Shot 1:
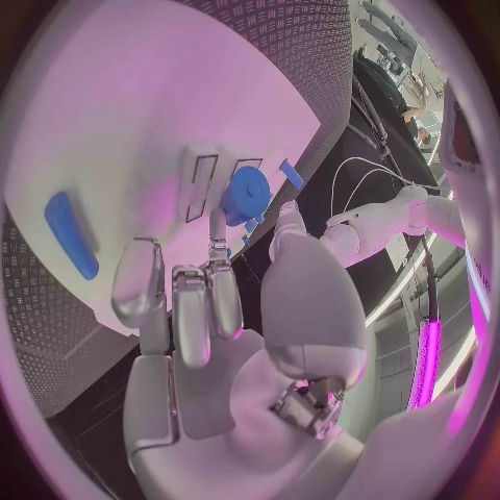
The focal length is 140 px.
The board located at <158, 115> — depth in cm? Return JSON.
{"result_cm": 5.2}
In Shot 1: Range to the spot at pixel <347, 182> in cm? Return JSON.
{"result_cm": 56.7}
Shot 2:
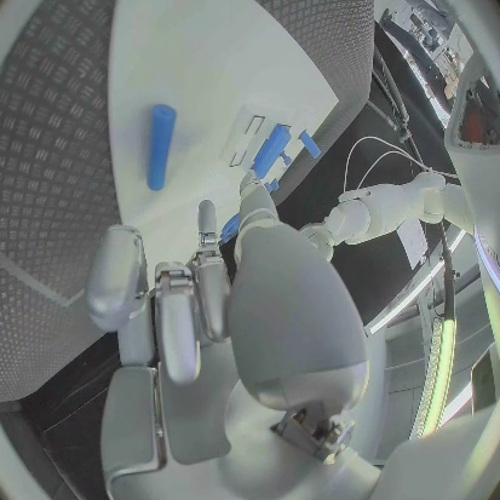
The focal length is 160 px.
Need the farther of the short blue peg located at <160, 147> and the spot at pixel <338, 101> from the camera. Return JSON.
{"result": "spot at pixel <338, 101>"}
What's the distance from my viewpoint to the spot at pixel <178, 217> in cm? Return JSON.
{"result_cm": 19.5}
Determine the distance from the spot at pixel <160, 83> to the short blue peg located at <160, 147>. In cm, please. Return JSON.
{"result_cm": 3.0}
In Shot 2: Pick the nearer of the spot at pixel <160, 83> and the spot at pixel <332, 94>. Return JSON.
{"result": "spot at pixel <160, 83>"}
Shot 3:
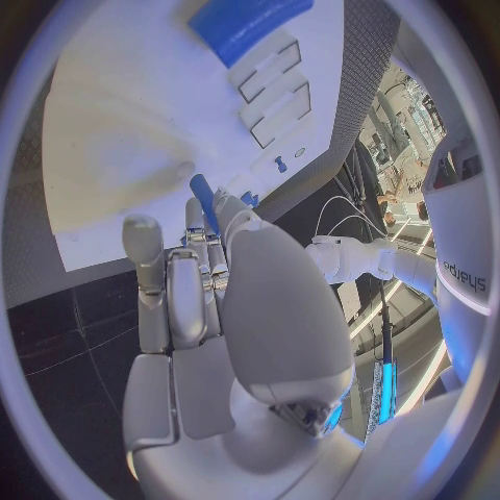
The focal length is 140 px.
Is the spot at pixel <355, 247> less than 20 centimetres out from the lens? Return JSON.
{"result": false}
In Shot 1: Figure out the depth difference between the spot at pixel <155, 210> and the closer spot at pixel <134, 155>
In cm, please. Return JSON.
{"result_cm": 4.0}
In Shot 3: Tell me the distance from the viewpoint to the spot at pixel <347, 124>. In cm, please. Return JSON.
{"result_cm": 20.4}
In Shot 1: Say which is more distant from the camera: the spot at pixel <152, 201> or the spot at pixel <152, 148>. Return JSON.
{"result": "spot at pixel <152, 201>"}
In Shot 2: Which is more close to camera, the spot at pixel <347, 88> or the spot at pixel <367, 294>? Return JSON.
{"result": "spot at pixel <347, 88>"}
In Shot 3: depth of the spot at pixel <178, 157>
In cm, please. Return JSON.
{"result_cm": 11.9}
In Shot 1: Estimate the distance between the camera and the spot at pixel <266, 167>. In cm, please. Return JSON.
{"result_cm": 18.6}
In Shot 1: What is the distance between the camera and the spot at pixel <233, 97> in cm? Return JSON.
{"result_cm": 7.6}
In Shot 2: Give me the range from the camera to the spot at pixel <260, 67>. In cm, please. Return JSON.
{"result_cm": 10.0}
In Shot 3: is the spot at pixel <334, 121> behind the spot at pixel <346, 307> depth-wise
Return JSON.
{"result": false}
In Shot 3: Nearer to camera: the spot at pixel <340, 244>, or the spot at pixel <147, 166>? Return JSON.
{"result": "spot at pixel <147, 166>"}
